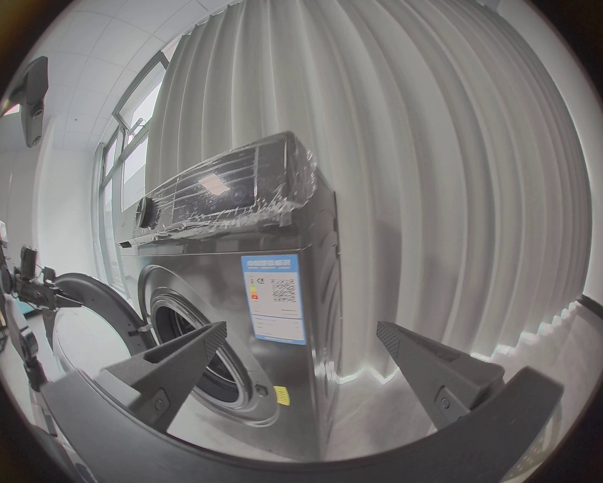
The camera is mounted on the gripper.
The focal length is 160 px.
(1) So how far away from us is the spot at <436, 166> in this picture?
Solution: 45.0 cm
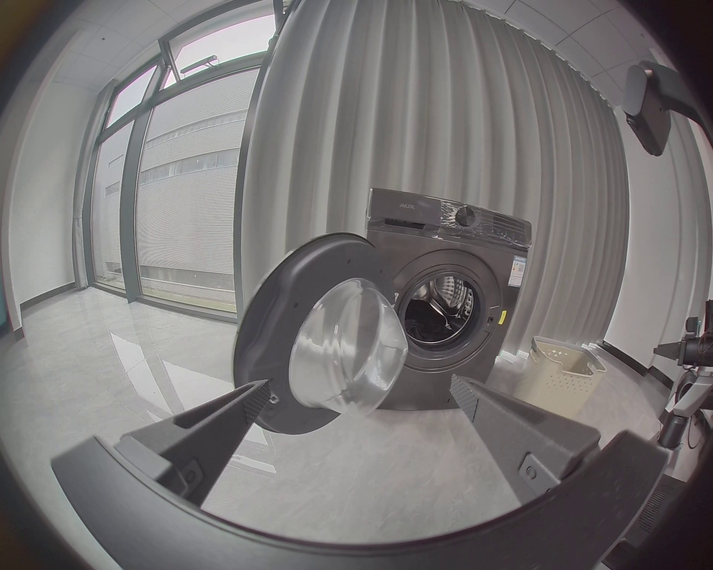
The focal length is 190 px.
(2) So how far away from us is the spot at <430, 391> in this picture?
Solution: 69.3 cm
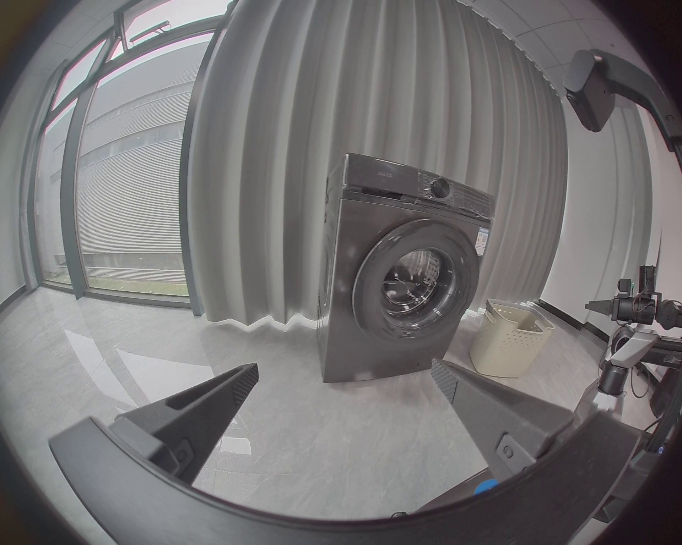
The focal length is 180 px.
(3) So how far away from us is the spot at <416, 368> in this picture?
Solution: 76.7 cm
